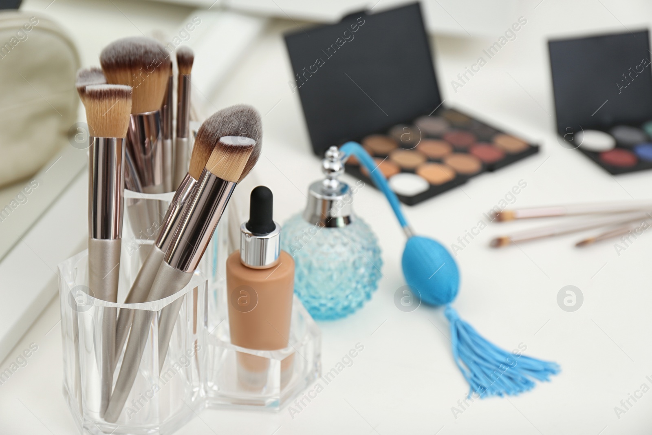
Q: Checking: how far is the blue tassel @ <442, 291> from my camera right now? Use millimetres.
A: 594
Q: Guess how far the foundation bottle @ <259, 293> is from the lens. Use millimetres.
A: 503
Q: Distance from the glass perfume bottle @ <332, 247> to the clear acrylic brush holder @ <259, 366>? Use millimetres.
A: 88
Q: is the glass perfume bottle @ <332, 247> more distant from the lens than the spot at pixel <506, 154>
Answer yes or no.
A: no
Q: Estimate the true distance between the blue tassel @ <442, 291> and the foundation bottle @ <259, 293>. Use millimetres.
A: 140
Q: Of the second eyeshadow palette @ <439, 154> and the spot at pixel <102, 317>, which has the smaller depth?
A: spot at pixel <102, 317>
